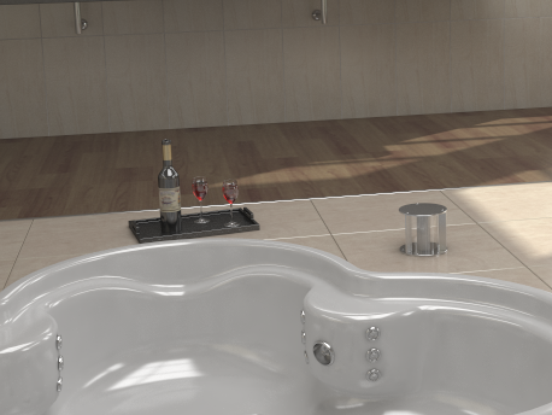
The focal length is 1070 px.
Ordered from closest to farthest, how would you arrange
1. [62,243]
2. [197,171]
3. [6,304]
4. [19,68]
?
[6,304], [62,243], [197,171], [19,68]

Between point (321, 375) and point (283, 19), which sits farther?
point (283, 19)

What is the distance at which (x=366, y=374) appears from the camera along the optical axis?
2961 mm

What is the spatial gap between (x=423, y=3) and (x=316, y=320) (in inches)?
119

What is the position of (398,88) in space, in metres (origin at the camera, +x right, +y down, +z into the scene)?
(0.66, -0.64, 5.69)

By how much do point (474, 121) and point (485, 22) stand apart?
0.59m

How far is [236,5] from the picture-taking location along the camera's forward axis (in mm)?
5492

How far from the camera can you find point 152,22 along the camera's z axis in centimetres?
547

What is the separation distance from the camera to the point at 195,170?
4.60 m

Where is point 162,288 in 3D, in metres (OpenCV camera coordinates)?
(-0.36, 0.26, 3.47)

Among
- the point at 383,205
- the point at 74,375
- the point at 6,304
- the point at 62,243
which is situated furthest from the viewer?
the point at 383,205

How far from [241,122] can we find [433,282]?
279 cm

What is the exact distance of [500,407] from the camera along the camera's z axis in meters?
2.92

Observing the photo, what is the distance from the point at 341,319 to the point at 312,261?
378 mm

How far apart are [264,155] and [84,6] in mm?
1314

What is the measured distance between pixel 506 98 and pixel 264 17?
1.41 metres

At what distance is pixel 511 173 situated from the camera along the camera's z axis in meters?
4.29

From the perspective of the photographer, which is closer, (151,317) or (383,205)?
(151,317)

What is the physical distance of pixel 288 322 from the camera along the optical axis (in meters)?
3.35

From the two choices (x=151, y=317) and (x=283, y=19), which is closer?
(x=151, y=317)

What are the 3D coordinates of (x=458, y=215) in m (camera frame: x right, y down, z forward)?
(0.64, 0.03, 3.70)

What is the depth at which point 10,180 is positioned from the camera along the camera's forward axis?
15.0ft

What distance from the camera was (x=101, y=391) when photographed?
3.34 meters
